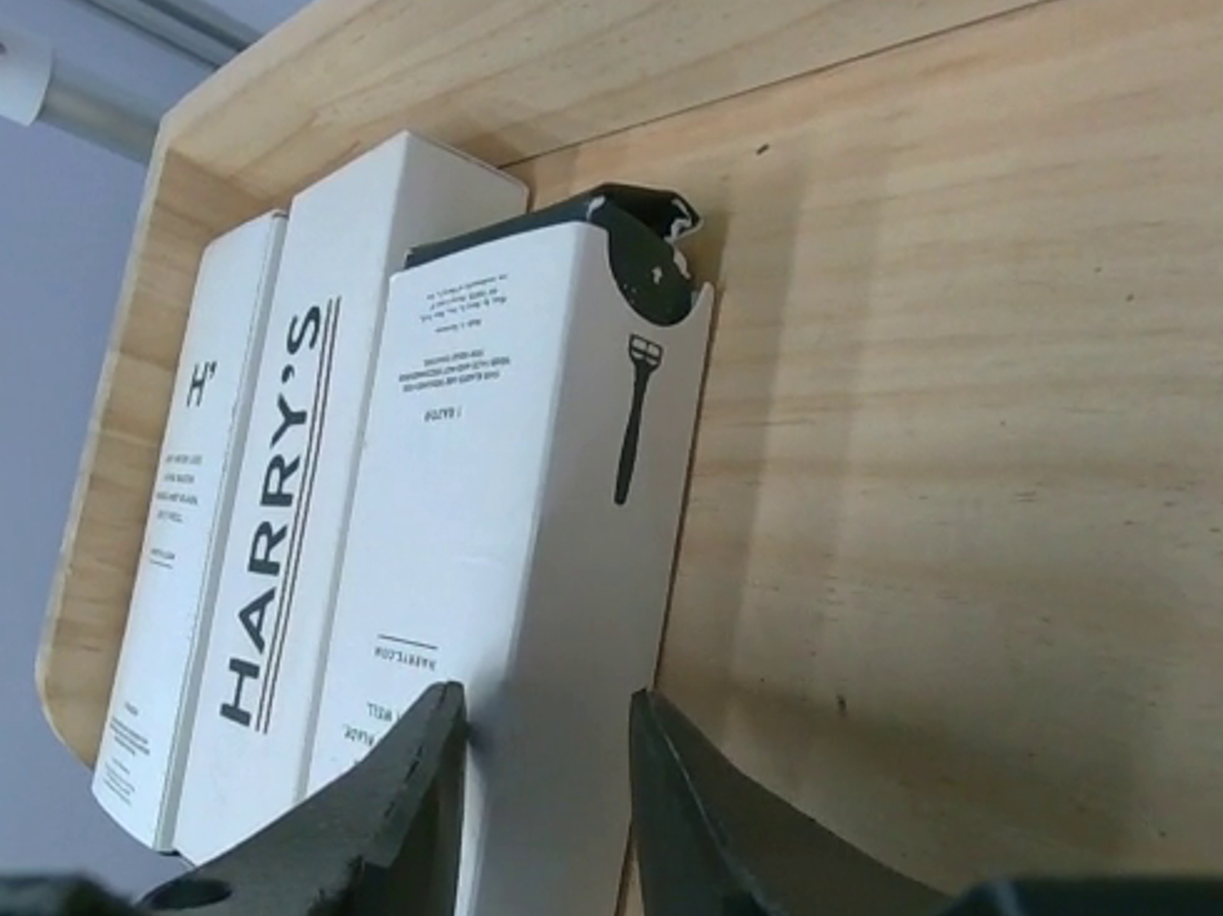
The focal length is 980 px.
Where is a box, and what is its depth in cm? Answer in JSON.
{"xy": [408, 193], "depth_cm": 20.2}
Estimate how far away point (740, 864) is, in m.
0.077
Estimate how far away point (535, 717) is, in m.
0.154
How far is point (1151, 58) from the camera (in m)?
0.122
